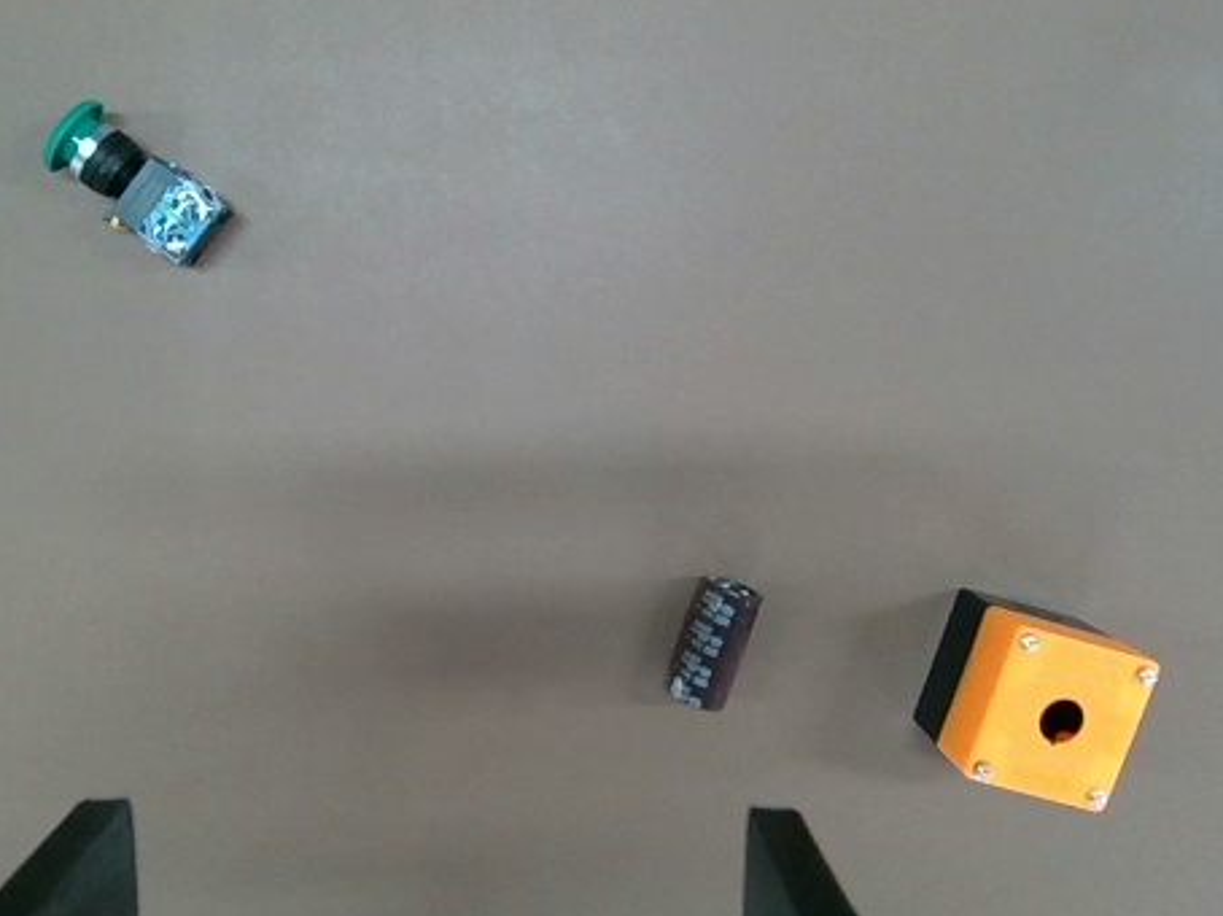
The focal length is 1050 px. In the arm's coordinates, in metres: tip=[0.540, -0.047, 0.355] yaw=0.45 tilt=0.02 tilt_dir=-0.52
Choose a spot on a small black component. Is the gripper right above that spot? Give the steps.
Small black component: pixel (723, 604)
Spot straight below the gripper: (480, 477)
Error right in the picture ≈ 0.118 m
Error up in the picture ≈ -0.063 m
Picture right, in the arm's axes = (cos(yaw), sin(yaw)) = (cos(0.45), sin(0.45)) = (0.900, 0.435)
Picture up, in the arm's axes = (-sin(yaw), cos(yaw)) = (-0.435, 0.900)
Move = error right × picture right + error up × picture up = 0.118 × (0.900, 0.435) + (-0.063) × (-0.435, 0.900) = (0.134, -0.005) m
Target = tip + move = (0.540, -0.047) + (0.134, -0.005) = (0.674, -0.052) m
Length of the move = √(0.134² + (-0.005)²) = 0.134 m
Lined up (within 0.02 m)? 0.134 ≥ 0.02, so no
